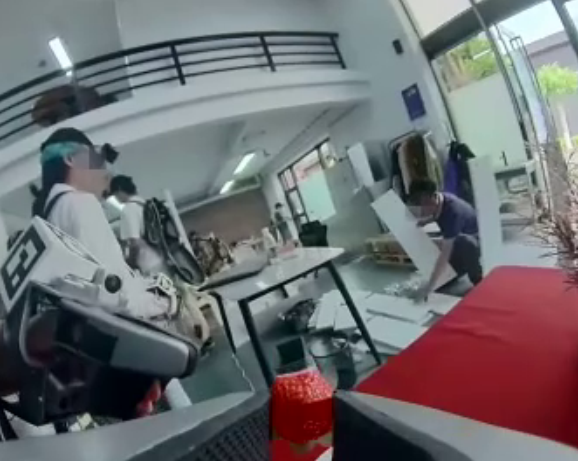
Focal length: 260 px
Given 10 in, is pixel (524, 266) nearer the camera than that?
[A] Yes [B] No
B
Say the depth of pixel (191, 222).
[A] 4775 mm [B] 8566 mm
A
